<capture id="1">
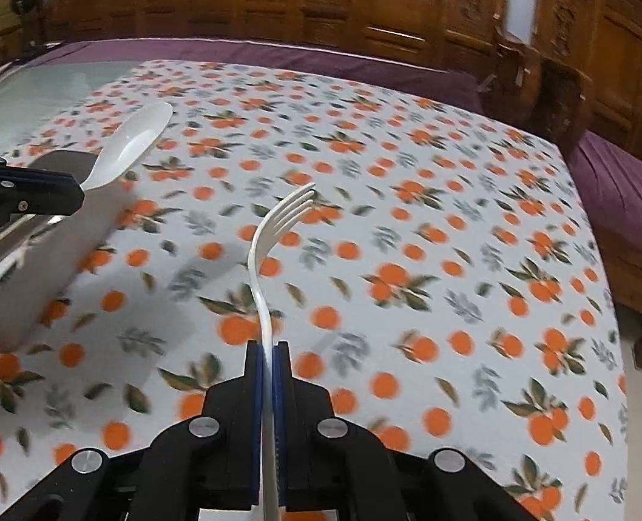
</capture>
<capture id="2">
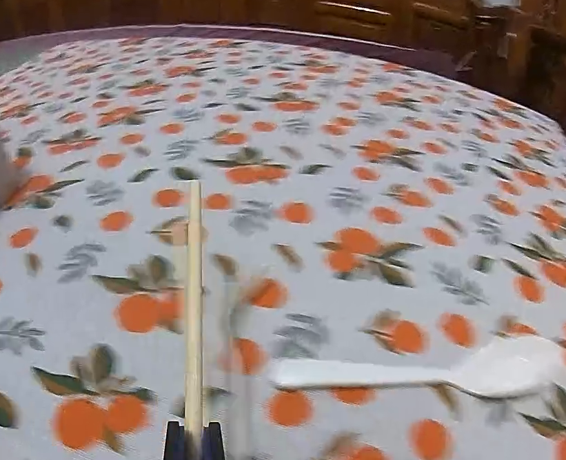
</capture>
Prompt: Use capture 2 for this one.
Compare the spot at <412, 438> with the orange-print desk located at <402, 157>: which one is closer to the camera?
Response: spot at <412, 438>

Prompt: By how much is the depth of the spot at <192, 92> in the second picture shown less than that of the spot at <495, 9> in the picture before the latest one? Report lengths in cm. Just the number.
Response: 47.3

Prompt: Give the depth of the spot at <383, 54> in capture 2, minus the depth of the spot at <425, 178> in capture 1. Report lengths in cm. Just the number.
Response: 58.2

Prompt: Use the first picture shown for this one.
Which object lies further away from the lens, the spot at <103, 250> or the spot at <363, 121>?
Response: spot at <363, 121>

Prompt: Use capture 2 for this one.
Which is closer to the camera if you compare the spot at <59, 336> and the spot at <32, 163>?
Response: spot at <59, 336>

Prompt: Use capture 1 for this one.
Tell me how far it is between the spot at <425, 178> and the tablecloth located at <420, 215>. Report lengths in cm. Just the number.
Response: 7.2

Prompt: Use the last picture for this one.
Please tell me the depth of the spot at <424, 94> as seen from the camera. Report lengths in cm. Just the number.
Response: 50.1

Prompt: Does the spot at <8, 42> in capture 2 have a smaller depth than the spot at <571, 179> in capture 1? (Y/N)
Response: N

